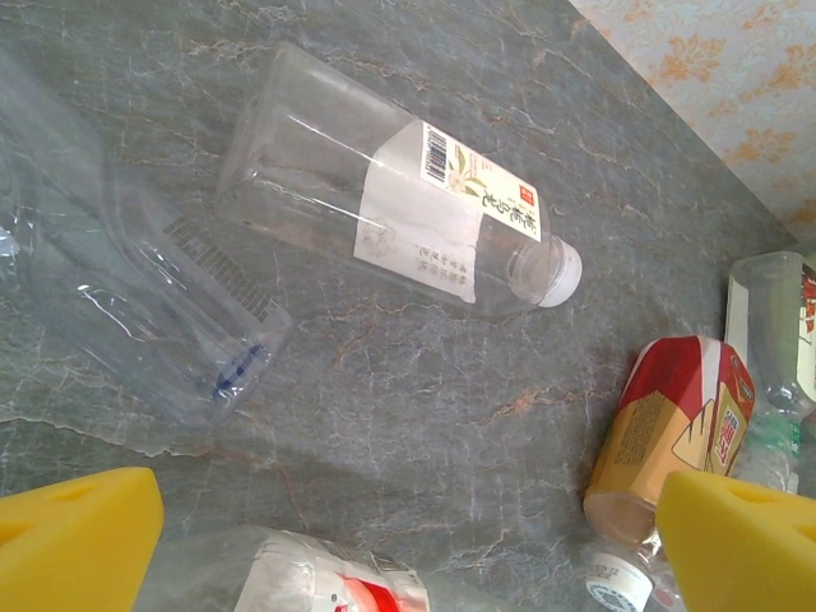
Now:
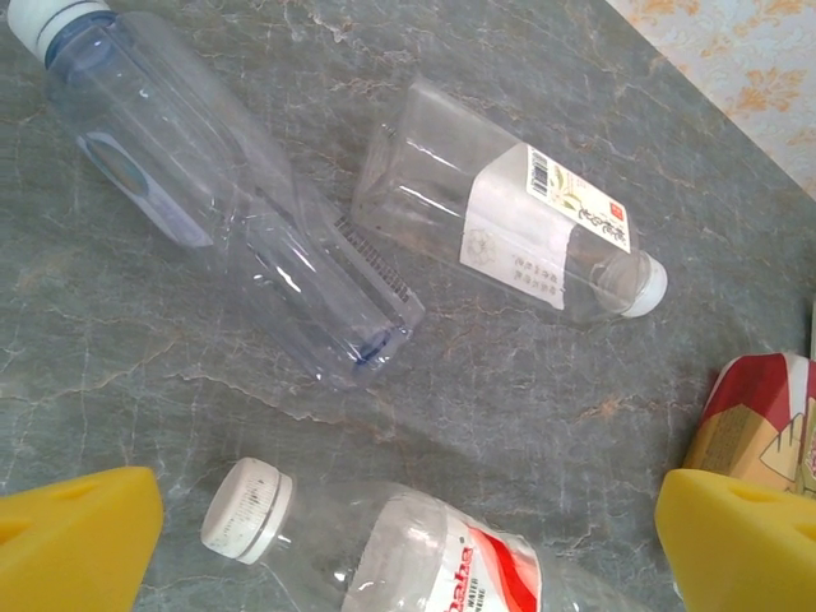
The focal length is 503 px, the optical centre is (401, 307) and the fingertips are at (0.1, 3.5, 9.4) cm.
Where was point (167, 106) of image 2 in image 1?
out of view
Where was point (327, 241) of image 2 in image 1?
[155, 251]
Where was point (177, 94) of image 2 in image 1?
out of view
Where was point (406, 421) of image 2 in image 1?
[289, 443]
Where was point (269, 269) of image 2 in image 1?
[80, 288]
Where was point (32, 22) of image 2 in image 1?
out of view
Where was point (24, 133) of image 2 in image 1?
out of view
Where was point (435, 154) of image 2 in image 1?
[313, 136]
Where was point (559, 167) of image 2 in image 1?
[460, 147]
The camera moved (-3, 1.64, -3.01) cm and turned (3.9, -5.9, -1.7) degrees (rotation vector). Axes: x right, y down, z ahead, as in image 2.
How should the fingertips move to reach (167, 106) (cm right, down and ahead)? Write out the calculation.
Match in image 1: out of view, so can't triangulate
Depth by eye: about 17.1 cm
Right of the camera: about -8.1 cm
Down from the camera: about -6.9 cm
Offset = (right, down, depth) - fingertips = (-8.1, -6.9, 17.1) - (0.1, 3.5, 9.4) = (-8.2, -10.4, 7.7) cm
Between the fingers? no
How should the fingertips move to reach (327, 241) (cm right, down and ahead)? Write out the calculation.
Match in image 1: (155, 251)
Lens distortion: small
Without the rotation = (155, 251) rotated by (-3.9, 5.9, 1.7) degrees = (219, 281)
Shift in x = 219 - 327 = -108 px
Pixels from centre = 219 - 401 = -182 px
Depth = (focal length * move right - pixels from centre * move ahead) / shift = (503 * (-3) - (-182) * (-3.01)) / (-108) = (-1509 - 547.82) / (-108) = -2056.82 / (-108) = 19.0 cm
Right of the camera = (x - centre x) * depth / focal length = (327 - 401) * 19.0 / 503 = -2.8 cm
Down from the camera = (y - centre y) * depth / focal length = (241 - 307) * 19.0 / 503 = -2.5 cm
Offset = (right, down, depth) - fingertips = (-2.8, -2.5, 19.0) - (0.1, 3.5, 9.4) = (-2.9, -6.0, 9.6) cm
Between the fingers? no
